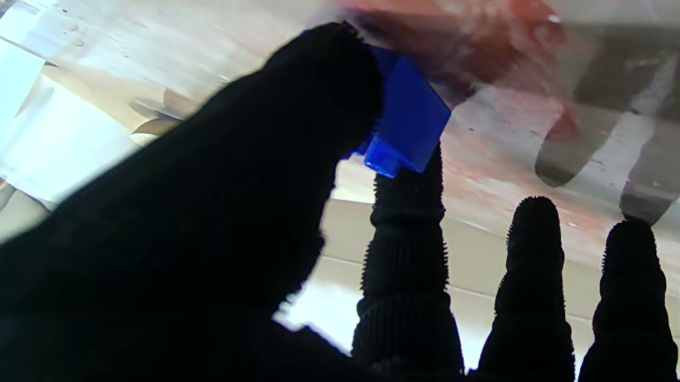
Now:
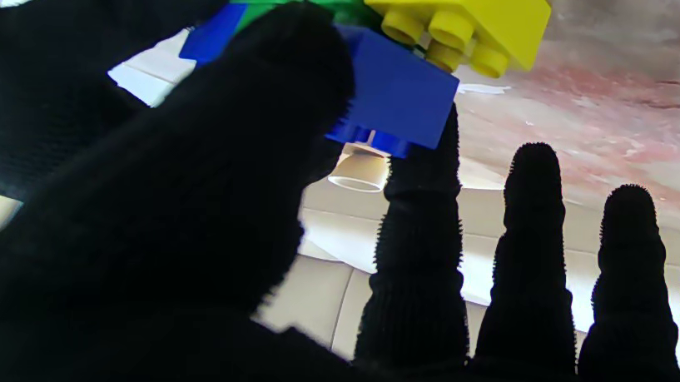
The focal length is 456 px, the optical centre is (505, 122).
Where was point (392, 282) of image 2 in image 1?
on the gripper
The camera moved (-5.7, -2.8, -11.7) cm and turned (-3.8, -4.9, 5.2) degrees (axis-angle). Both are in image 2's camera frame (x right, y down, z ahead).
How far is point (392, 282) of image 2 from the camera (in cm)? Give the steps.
Match in image 1: it moves with the camera, so can't triangulate
Depth by eye ~ 11.5 cm
